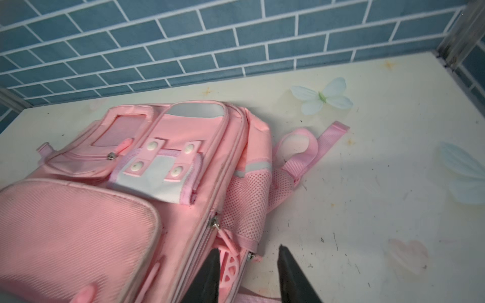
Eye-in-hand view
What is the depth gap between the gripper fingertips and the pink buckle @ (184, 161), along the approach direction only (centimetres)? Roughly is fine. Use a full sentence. Along the gripper's pointing direction, the pink buckle @ (184, 161) lies ahead of the fingertips by 12 cm.
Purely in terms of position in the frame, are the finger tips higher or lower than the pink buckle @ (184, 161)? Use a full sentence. The finger tips are lower in the frame.
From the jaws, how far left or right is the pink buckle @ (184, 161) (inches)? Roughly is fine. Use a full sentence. Centering the tool tip on the pink buckle @ (184, 161) calls for a sideways translation of 3 in to the left.
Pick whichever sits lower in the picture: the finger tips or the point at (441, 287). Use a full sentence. In the picture, the point at (441, 287) appears lower than the finger tips.
